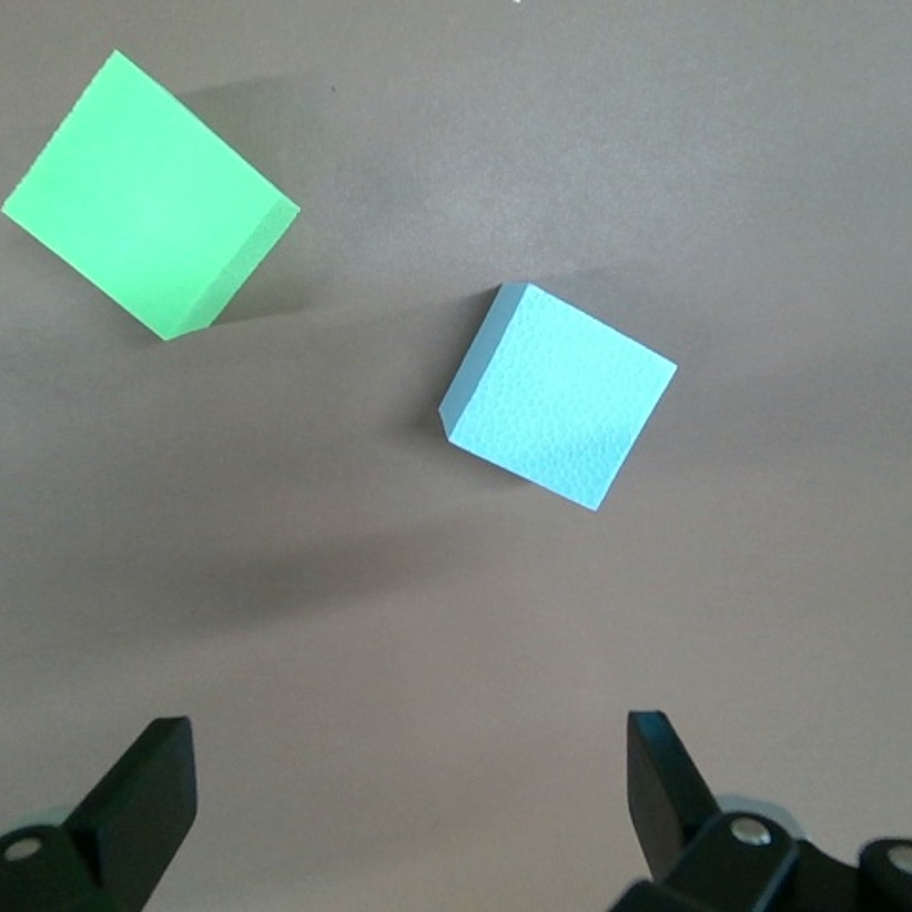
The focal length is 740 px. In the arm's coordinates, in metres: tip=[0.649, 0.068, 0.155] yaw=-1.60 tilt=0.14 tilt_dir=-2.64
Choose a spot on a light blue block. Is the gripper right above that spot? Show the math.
Light blue block: pixel (555, 394)
Going straight down, the gripper lands at: (405, 512)
Offset right in the picture ≈ 0.052 m
Offset up in the picture ≈ 0.059 m
Picture right, in the arm's axes = (cos(yaw), sin(yaw)) = (cos(-1.60), sin(-1.60)) = (-0.029, -1.000)
Picture up, in the arm's axes = (-sin(yaw), cos(yaw)) = (1.000, -0.029)
Move = offset right · picture right + offset up · picture up = 0.052 · (-0.029, -1.000) + 0.059 · (1.000, -0.029) = (0.057, -0.054) m
Target = tip + move = (0.649, 0.068) + (0.057, -0.054) = (0.706, 0.014) m
Distance to move = √(0.057² + (-0.054)²) = 0.079 m
Lined up (within 0.02 m)? 0.079 ≥ 0.02, so no
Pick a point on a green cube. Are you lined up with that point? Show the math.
Green cube: pixel (137, 194)
Going straight down, the gripper lands at: (405, 512)
Offset right in the picture ≈ -0.079 m
Offset up in the picture ≈ 0.124 m
Picture right, in the arm's axes = (cos(yaw), sin(yaw)) = (cos(-1.60), sin(-1.60)) = (-0.029, -1.000)
Picture up, in the arm's axes = (-sin(yaw), cos(yaw)) = (1.000, -0.029)
Move = offset right · picture right + offset up · picture up = -0.079 · (-0.029, -1.000) + 0.124 · (1.000, -0.029) = (0.126, 0.075) m
Target = tip + move = (0.649, 0.068) + (0.126, 0.075) = (0.775, 0.143) m
Distance to move = √(0.126² + 0.075²) = 0.147 m
Lined up (within 0.02 m)? 0.147 ≥ 0.02, so no
